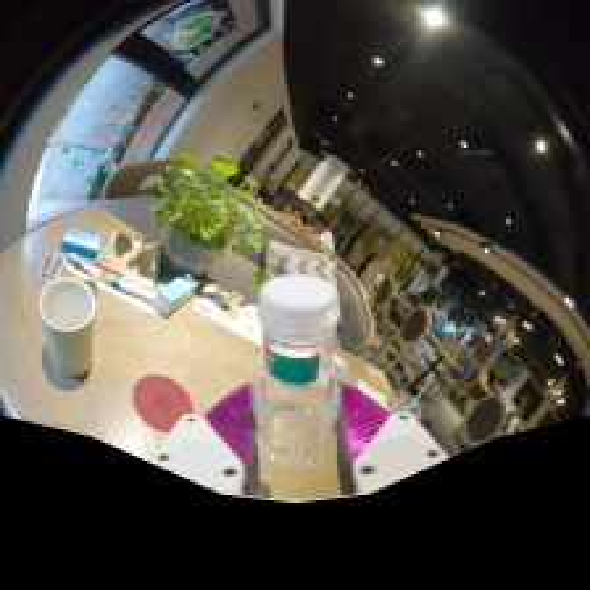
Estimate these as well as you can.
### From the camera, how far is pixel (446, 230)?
4.194m

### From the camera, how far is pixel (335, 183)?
4.844m

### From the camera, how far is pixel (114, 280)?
0.333m

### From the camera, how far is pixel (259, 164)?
4.243m

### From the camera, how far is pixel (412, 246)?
5.710m

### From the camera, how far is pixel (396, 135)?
2.774m

